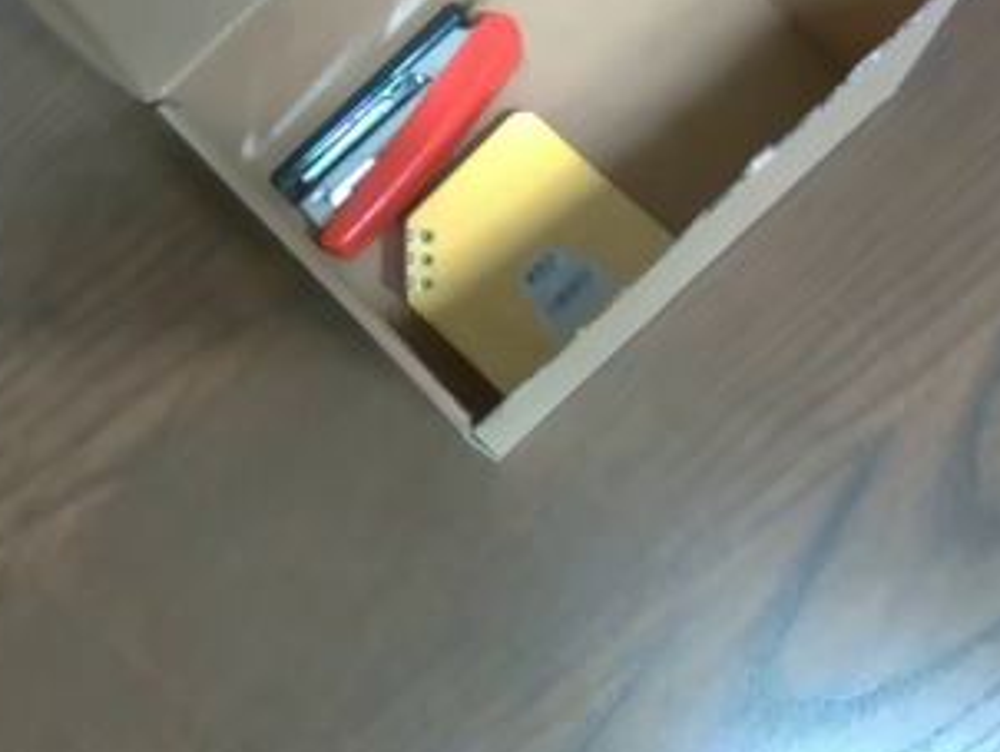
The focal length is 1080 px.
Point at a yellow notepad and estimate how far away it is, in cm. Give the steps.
Location: (534, 240)
Opposite edges: (441, 330), (597, 173)
Apparent size = sqrt((597 - 441)^2 + (330 - 173)^2) = 221 px
Real size: about 7.8 cm
Depth = focal length * real size / apparent size = 1080 * 7.8 / 221 = 38.1 cm
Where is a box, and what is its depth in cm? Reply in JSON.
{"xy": [733, 1], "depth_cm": 38.9}
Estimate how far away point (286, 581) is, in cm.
39.9
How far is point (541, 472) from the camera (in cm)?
38.8
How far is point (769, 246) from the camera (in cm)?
38.1
